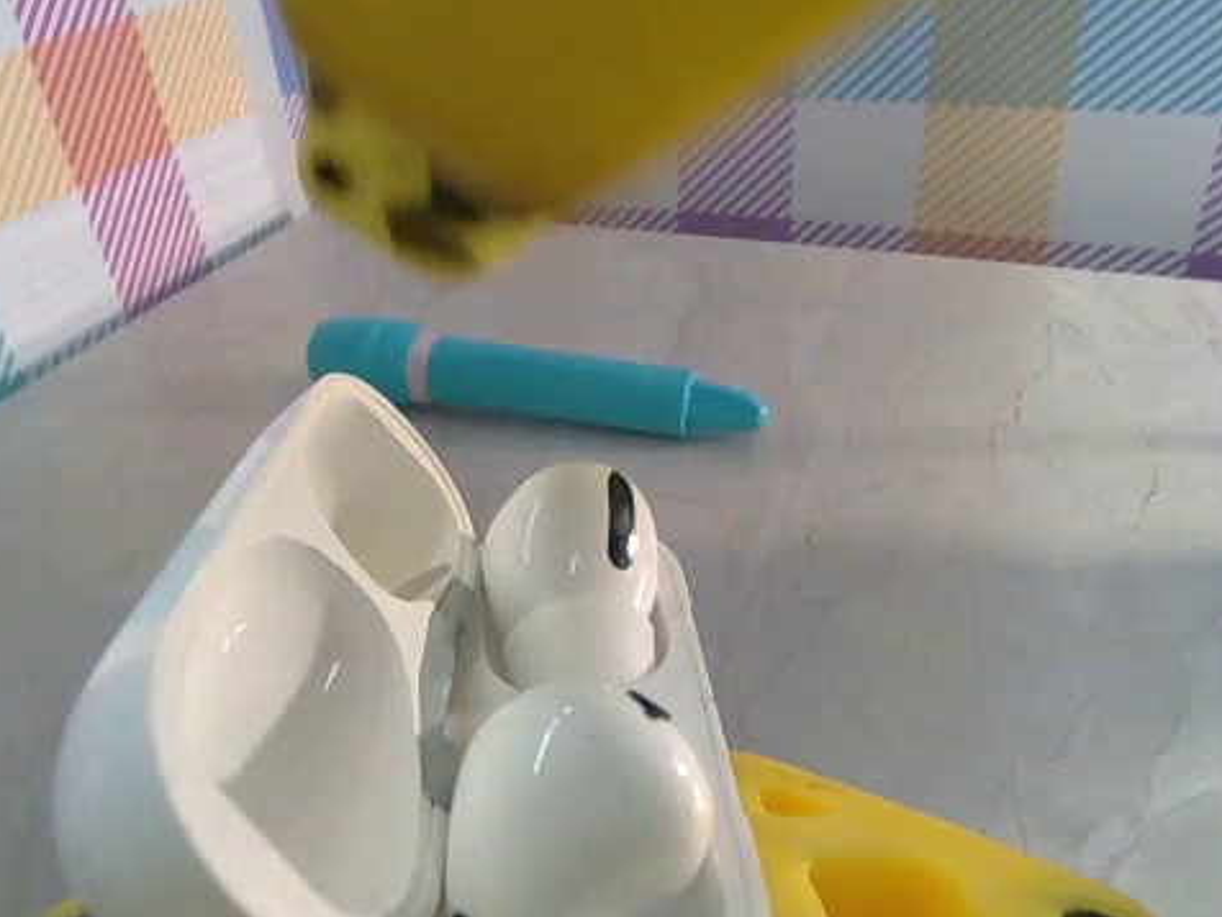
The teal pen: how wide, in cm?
3.5 cm

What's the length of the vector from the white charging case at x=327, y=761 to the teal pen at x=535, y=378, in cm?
43.2 cm

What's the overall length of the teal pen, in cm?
23.2 cm

